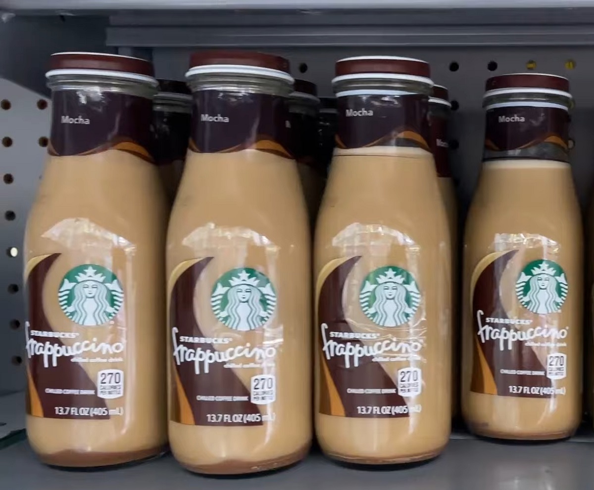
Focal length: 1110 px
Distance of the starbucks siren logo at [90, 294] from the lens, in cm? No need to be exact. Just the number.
50
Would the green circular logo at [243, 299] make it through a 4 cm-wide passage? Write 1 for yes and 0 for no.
1
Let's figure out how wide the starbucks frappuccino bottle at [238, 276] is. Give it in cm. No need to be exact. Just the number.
6
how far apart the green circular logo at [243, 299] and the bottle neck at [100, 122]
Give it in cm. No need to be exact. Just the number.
11
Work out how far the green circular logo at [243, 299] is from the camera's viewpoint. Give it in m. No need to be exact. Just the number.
0.49
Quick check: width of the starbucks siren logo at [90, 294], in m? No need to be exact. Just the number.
0.03
